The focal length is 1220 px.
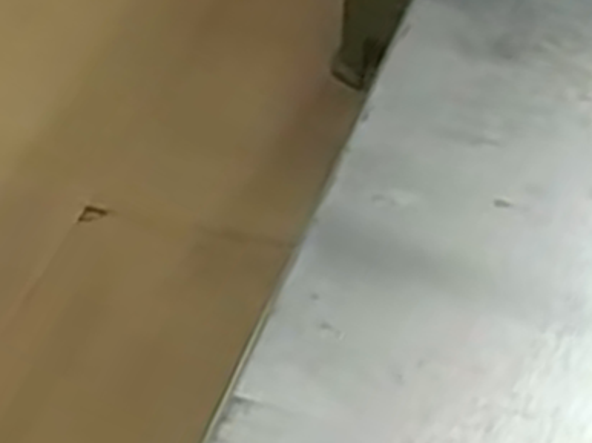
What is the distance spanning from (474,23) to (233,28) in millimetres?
1138

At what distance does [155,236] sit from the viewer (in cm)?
127.0

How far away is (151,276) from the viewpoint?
128.8 cm

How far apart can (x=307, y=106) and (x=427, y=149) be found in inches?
38.96

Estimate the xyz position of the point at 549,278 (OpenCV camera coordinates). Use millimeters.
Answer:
(99, 22, 474)

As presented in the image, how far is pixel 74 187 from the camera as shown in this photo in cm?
131.2

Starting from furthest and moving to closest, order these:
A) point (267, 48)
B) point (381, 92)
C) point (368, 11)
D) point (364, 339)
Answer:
point (267, 48) → point (368, 11) → point (364, 339) → point (381, 92)

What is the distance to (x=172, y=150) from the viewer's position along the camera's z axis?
4.436 feet

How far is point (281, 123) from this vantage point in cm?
134.7

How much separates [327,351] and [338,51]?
2.745ft

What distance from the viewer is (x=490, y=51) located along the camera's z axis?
0.364 meters

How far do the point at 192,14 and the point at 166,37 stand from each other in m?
0.044

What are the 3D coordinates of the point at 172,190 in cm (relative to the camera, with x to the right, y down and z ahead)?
(-12.9, -3.2, 129.1)

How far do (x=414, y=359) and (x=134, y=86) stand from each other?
1.014 m

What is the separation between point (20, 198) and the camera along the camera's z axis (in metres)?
1.342

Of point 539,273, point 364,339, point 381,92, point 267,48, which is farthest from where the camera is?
point 267,48

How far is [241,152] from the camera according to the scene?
134.6 centimetres

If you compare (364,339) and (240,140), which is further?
(240,140)

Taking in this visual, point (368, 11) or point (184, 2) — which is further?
point (184, 2)

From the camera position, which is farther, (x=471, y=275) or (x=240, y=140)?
(x=240, y=140)

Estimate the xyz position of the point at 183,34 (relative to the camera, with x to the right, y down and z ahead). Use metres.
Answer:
(-0.141, -0.235, 1.543)

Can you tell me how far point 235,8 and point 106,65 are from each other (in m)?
0.173

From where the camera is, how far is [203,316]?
4.186ft
